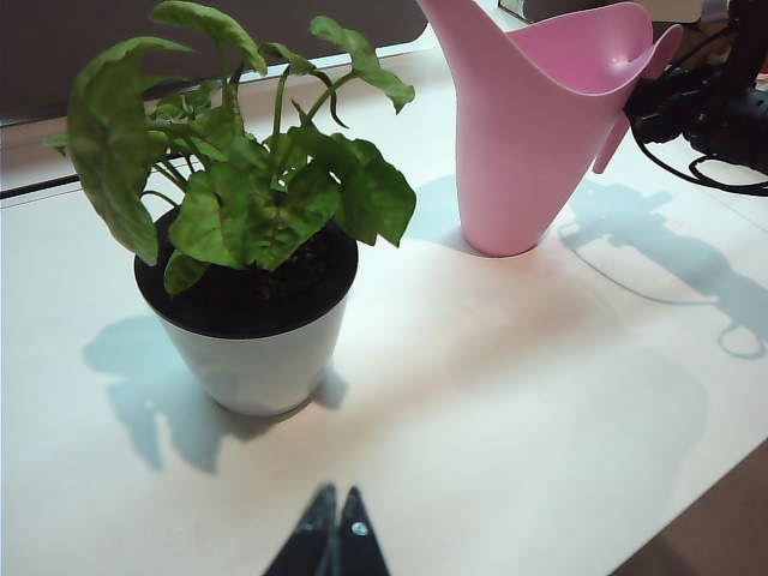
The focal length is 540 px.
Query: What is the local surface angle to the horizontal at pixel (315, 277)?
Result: About 6°
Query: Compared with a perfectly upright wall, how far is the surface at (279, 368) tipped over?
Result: About 11°
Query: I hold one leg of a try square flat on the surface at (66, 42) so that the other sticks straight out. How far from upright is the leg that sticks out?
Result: About 89°
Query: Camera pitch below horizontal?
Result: About 46°
